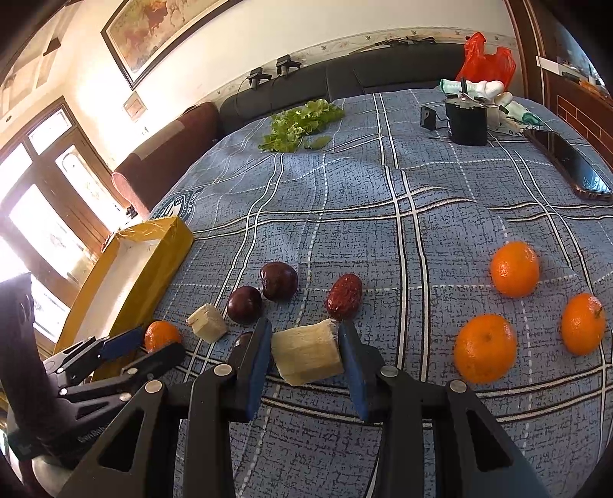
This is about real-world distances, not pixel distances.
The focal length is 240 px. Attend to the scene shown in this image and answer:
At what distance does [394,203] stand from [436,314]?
105 mm

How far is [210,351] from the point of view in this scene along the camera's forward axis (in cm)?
16.9

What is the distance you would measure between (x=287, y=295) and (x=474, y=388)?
0.446 ft

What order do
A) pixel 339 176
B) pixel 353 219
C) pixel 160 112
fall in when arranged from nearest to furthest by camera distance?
pixel 353 219 → pixel 339 176 → pixel 160 112

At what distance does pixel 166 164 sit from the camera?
1183 mm

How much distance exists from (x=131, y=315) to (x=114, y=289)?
0.166 meters

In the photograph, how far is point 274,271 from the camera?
0.165 m

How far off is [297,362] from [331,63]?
1495 millimetres

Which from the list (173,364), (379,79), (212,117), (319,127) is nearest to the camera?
(173,364)

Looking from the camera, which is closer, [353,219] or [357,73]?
[353,219]

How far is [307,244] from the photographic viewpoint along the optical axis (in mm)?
194

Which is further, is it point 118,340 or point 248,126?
point 248,126

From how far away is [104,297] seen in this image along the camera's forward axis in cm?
29.5

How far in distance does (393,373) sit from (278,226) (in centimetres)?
17.3

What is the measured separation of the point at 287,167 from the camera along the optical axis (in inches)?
11.63

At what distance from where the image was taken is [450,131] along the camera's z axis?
0.220 metres

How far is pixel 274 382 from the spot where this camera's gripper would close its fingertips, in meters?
0.043

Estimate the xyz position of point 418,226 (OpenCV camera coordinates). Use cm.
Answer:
(9.1, -3.0, 17.0)

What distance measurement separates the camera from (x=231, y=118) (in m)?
1.320

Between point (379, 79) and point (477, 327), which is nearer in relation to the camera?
point (477, 327)

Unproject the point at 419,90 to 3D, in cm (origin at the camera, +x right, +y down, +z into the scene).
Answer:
(24.8, -37.3, 35.4)

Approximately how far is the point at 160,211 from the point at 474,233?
1.676 feet

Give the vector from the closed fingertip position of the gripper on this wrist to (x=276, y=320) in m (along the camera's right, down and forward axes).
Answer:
(-0.020, 0.003, 0.037)

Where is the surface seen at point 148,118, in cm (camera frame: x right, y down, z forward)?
(-154.9, -146.3, 164.1)

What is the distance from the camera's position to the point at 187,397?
0.062 m

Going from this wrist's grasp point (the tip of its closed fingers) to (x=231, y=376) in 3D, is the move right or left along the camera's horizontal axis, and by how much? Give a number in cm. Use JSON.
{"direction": "left", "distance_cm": 2.5}

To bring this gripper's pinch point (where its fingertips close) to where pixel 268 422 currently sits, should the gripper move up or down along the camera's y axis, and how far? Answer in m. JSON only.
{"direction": "down", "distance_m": 0.059}
